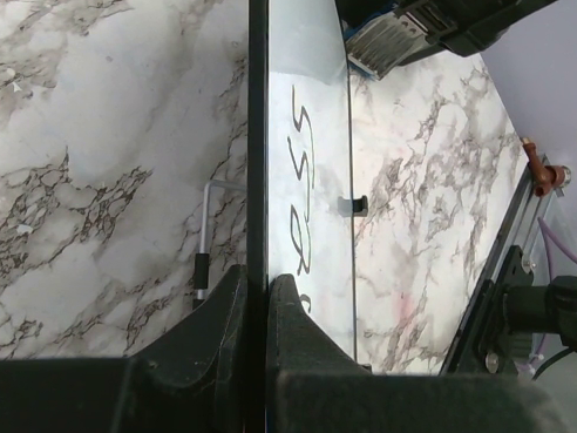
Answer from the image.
the spot at <564, 325> z distance from camera: 54 cm
depth of the spot at <290, 299>: 12 cm
shallower of the spot at <432, 304> and the spot at <501, 94>: the spot at <432, 304>
sensor-to-spot at <117, 14> distance: 32 cm
